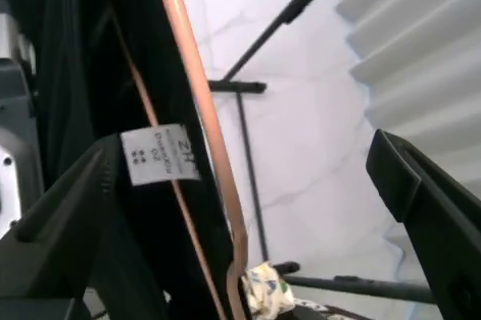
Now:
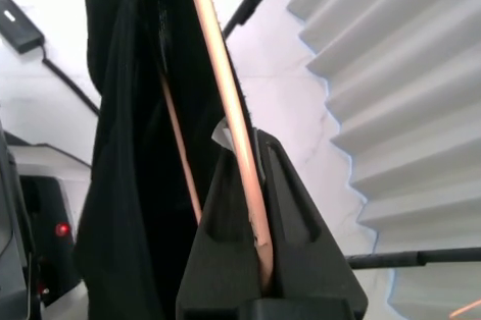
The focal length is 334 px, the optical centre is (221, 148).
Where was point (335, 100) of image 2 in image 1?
[376, 109]
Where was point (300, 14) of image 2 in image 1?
[350, 16]
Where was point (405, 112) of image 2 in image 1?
[452, 131]
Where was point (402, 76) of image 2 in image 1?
[453, 92]
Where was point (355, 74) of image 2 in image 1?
[401, 85]
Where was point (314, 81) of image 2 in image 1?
[354, 86]
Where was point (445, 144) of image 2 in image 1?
out of view
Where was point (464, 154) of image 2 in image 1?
out of view
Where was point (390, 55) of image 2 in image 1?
[442, 68]
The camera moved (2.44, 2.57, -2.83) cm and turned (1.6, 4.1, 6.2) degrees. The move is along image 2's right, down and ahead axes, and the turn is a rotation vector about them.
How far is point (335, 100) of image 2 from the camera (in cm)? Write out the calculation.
Same point in image 1: (376, 109)
Lens distortion: small
Without the rotation = (376, 109) rotated by (-1.6, -4.1, -6.2) degrees = (343, 105)
Parallax in x = 343 − 335 = 8 px, too small to triangulate
Depth by eye ≈ 161.3 cm
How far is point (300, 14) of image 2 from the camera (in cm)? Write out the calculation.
Same point in image 1: (350, 16)
Lens distortion: small
Without the rotation = (350, 16) rotated by (-1.6, -4.1, -6.2) degrees = (308, 18)
Parallax in x = 308 − 300 = 8 px, too small to triangulate
Depth by eye ≈ 175.8 cm
